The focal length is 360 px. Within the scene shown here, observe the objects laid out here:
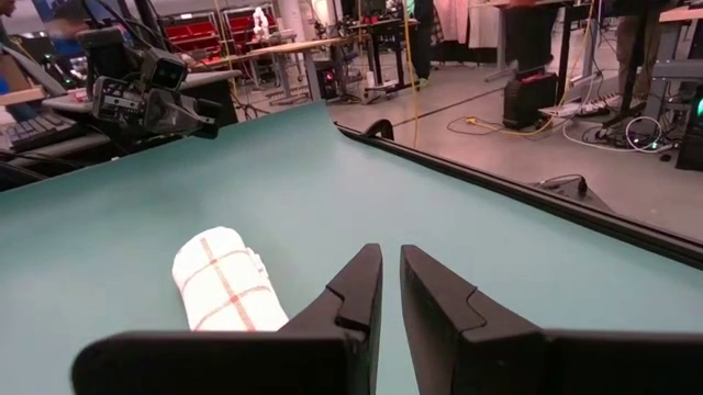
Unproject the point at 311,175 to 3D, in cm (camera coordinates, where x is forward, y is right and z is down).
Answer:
(62.3, -7.5, -4.2)

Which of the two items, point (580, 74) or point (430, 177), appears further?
point (580, 74)

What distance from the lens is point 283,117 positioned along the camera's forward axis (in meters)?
0.954

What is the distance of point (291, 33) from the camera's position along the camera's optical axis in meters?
3.980

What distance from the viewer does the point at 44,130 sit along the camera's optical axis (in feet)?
3.504

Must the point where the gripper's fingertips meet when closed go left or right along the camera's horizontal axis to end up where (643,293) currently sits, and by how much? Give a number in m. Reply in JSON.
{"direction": "right", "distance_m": 0.233}

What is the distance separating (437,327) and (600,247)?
0.364 m

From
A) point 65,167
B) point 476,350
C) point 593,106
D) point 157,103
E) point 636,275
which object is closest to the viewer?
point 476,350

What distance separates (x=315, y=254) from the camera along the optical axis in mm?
416

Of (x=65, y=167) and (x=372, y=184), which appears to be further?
(x=65, y=167)

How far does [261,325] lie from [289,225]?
0.698 feet

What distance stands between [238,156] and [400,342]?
0.591m

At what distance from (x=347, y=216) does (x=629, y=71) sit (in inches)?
119.43

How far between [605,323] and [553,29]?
141.79 inches

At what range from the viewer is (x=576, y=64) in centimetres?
299.4

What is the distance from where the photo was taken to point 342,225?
0.465 meters

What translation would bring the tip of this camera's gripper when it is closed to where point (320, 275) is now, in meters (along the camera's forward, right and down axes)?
(0.271, -0.047, 0.064)

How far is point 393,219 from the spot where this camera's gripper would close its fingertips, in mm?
351

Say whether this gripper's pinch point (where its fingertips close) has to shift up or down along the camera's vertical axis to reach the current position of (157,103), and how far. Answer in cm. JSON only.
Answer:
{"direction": "up", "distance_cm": 15.7}

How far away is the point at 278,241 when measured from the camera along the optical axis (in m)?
0.450

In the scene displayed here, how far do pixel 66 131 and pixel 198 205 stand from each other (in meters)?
0.785

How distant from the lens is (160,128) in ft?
1.692

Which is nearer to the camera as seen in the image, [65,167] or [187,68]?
[187,68]

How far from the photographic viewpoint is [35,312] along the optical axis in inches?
15.02

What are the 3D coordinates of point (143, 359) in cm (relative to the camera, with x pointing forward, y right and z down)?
(3.5, -2.1, 1.6)

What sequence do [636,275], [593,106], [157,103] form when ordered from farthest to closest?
[593,106]
[157,103]
[636,275]

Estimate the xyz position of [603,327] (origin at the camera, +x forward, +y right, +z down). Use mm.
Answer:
(272, 193, 100)
